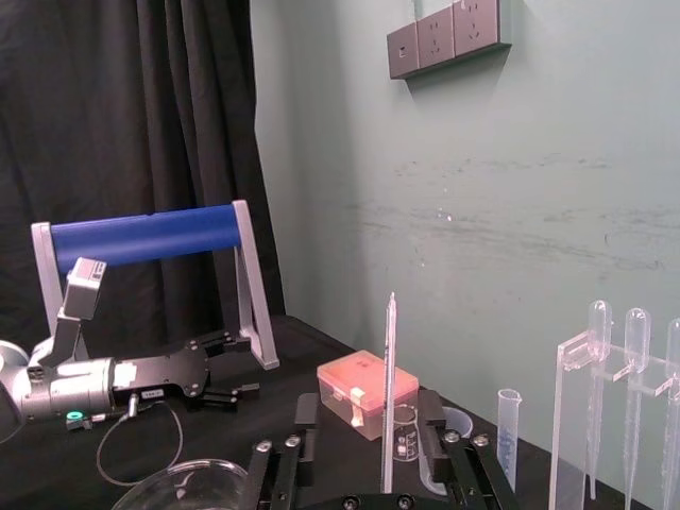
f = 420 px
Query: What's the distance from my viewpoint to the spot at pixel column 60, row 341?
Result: about 15.0 in
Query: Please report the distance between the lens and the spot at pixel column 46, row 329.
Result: about 46.8 in
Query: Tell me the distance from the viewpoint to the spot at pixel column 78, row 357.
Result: about 22.7 in
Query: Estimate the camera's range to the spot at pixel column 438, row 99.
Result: about 31.7 in
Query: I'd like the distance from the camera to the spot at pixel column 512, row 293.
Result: about 29.9 in
